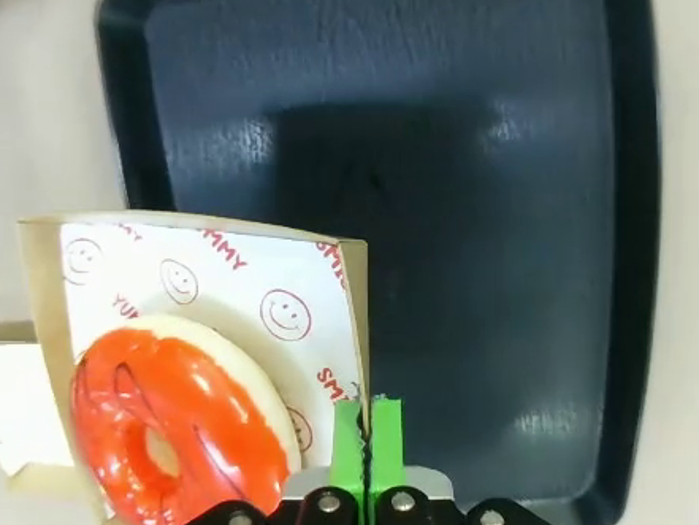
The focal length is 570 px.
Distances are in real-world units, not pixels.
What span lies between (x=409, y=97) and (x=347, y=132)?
0.124 feet

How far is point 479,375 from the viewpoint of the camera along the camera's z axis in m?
0.34

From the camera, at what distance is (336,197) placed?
31.3 centimetres

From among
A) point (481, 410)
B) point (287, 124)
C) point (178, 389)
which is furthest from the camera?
point (481, 410)

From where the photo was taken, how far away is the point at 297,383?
168 mm

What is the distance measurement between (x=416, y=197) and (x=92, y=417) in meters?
0.20

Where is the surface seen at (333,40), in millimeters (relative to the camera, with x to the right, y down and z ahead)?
(-8, -116, 286)

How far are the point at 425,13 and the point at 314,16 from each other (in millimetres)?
58

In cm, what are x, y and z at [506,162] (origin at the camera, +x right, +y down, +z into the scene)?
(8.3, -5.3, 29.4)

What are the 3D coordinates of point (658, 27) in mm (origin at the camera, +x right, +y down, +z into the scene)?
(164, -127, 259)

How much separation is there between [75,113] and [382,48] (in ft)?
0.64

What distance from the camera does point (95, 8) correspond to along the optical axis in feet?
0.89

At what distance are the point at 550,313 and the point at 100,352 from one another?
244 mm

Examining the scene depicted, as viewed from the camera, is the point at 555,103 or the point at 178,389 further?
the point at 555,103

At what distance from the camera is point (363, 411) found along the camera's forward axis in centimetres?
14.2

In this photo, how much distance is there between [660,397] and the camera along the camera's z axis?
1.078ft

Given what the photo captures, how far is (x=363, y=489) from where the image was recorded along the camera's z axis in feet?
0.40

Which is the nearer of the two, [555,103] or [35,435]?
[555,103]

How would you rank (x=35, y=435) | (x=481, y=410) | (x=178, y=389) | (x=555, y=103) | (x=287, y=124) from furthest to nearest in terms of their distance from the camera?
(x=35, y=435)
(x=481, y=410)
(x=287, y=124)
(x=555, y=103)
(x=178, y=389)

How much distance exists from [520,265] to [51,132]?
30.1cm

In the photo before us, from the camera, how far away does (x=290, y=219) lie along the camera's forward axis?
0.32 m

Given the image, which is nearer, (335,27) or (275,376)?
(275,376)

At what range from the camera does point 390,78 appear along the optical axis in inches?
11.34
